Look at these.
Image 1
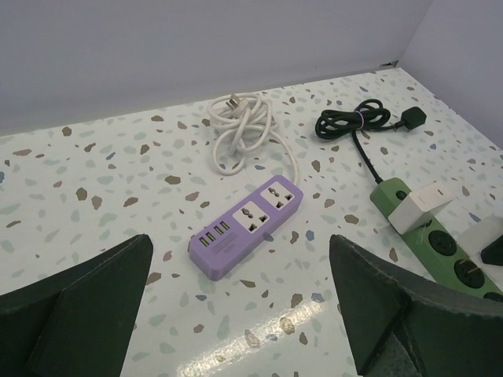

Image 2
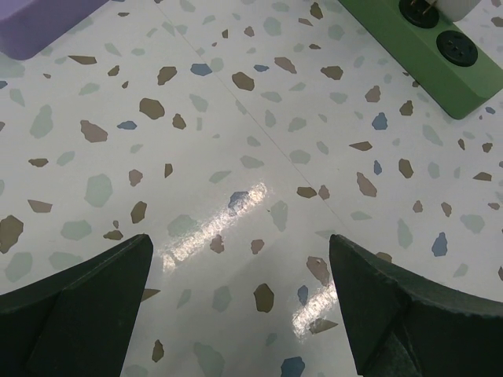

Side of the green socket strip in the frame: right.
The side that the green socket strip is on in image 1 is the right.
